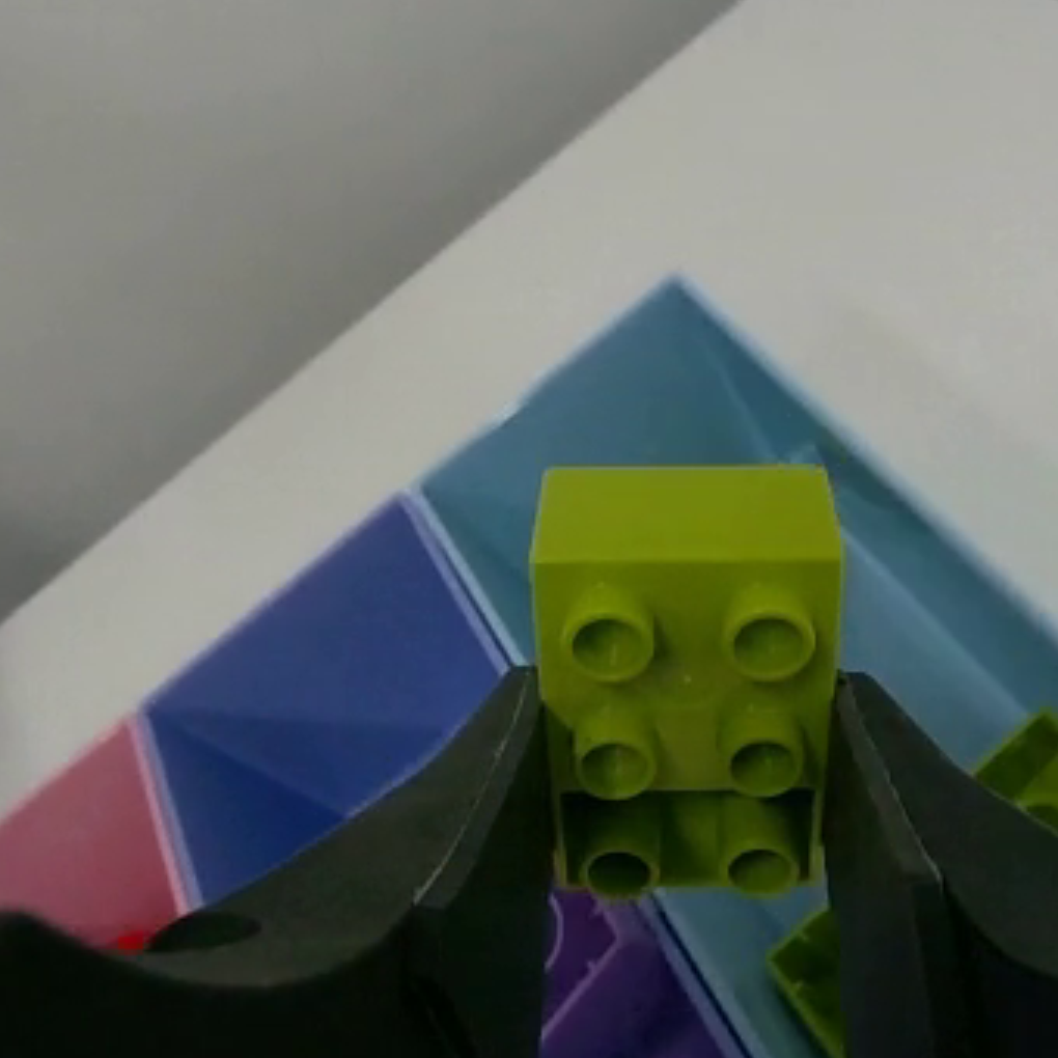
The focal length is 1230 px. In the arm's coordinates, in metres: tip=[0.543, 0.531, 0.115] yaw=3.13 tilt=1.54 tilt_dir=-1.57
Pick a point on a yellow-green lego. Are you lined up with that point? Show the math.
Yellow-green lego: at (686, 583)
Where the gripper would land if lowered vertically: (690, 706)
Offset right in the image ≈ 0.012 m
Offset up in the image ≈ -0.006 m (as if seen from straight overhead; perspective puts the point's pixel above the landing spot)
Image right, in the arm's axes = (cos(yaw), sin(yaw)) = (cos(3.13), sin(3.13)) = (-1.000, 0.012)
Image up, in the arm's axes = (-sin(yaw), cos(yaw)) = (-0.012, -1.000)
Move = offset right * image right + offset up * image up = 0.012 * (-1.000, 0.012) + (-0.006) * (-0.012, -1.000) = (-0.012, 0.006) m
New position = tip + move = (0.543, 0.531) + (-0.012, 0.006) = (0.531, 0.537) m
Length of the move = sqrt((-0.012)^2 + 0.006^2) = 0.013 m
Lined up (within 0.02 m)? 0.013 < 0.02, so yes
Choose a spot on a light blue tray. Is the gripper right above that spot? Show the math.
Light blue tray: at (667, 390)
Where the gripper would land if lowered vertically: (690, 706)
Offset right in the image ≈ -0.030 m
Offset up in the image ≈ 0.120 m
Image right, in the arm's axes = (cos(yaw), sin(yaw)) = (cos(3.13), sin(3.13)) = (-1.000, 0.012)
Image up, in the arm's axes = (-sin(yaw), cos(yaw)) = (-0.012, -1.000)
Move = offset right * image right + offset up * image up = -0.030 * (-1.000, 0.012) + 0.120 * (-0.012, -1.000) = (0.029, -0.120) m
New position = tip + move = (0.543, 0.531) + (0.029, -0.120) = (0.572, 0.411) m
Length of the move = sqrt(0.029^2 + (-0.120)^2) = 0.123 m
Lined up (within 0.02 m)? 0.123 >= 0.02, so no
